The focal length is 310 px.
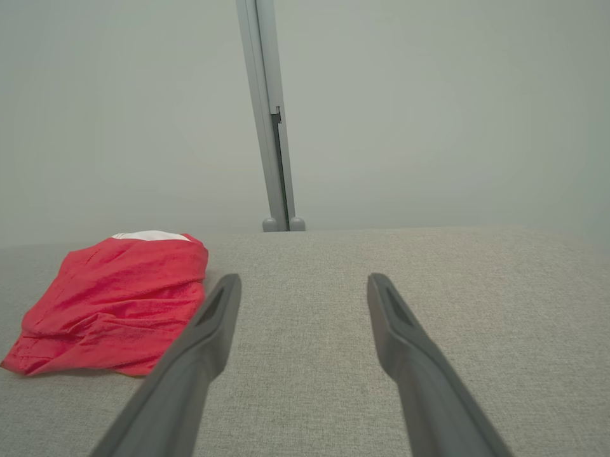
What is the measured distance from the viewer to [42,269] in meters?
0.433

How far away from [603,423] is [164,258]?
376 mm

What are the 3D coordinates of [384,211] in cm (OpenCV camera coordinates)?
(19.4, -4.2, 77.8)

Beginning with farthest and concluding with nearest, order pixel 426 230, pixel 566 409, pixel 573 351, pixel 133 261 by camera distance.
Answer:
1. pixel 426 230
2. pixel 133 261
3. pixel 573 351
4. pixel 566 409

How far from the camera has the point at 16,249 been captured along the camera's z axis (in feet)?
1.723

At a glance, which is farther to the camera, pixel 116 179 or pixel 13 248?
pixel 116 179

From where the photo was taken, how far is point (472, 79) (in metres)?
0.629

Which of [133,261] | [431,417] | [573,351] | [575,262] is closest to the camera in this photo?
[431,417]

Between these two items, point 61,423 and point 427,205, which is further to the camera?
point 427,205

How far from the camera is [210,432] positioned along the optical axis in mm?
207

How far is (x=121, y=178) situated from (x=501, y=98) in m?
0.879

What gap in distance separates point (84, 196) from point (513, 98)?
3.400 ft

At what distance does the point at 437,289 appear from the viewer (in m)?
0.326

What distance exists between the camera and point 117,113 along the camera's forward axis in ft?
2.363

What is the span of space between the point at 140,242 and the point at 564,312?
1.401 ft

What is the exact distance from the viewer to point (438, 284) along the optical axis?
33.5 cm

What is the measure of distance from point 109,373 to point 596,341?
1.366 feet

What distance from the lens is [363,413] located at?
0.212m

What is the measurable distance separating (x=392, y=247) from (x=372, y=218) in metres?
0.382

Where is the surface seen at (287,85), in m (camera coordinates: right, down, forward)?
(-0.037, -0.294, 0.667)

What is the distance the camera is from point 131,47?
656 millimetres

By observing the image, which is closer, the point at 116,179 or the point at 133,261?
the point at 133,261

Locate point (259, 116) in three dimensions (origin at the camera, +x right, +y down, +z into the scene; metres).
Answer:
(-0.101, -0.245, 0.705)
